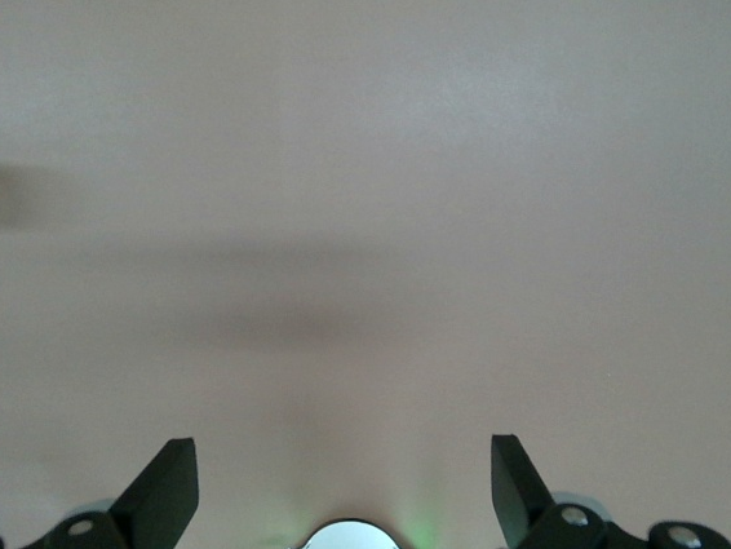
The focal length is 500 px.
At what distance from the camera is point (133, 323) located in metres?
0.679

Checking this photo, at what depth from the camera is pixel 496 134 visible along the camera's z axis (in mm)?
597

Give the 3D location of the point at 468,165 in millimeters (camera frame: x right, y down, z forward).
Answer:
(126, -133, 607)

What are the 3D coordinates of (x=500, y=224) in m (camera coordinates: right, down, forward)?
(0.169, -0.063, 0.622)

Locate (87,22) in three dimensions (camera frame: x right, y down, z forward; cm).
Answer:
(-33.2, -30.1, 59.2)

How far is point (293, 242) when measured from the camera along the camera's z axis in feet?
2.103

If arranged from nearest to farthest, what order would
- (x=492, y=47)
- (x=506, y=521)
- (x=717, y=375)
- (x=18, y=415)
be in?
(x=506, y=521)
(x=492, y=47)
(x=717, y=375)
(x=18, y=415)

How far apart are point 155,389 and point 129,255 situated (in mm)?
190

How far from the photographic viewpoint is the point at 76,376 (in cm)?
70.2

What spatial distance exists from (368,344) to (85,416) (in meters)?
0.417

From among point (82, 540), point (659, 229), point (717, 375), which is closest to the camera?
point (82, 540)

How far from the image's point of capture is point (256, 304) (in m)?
0.663

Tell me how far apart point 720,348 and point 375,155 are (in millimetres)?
517

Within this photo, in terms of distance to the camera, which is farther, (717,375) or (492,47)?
(717,375)

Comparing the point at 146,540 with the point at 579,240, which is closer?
the point at 146,540

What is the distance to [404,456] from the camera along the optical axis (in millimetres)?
703

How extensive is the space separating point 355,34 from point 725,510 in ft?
2.678

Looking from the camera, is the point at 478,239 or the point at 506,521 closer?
the point at 506,521

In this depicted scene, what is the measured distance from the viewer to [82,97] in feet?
2.011

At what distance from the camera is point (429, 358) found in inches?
26.29

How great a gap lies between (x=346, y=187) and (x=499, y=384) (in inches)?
13.00

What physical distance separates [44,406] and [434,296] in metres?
0.569

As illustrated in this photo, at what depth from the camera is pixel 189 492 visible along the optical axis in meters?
0.147
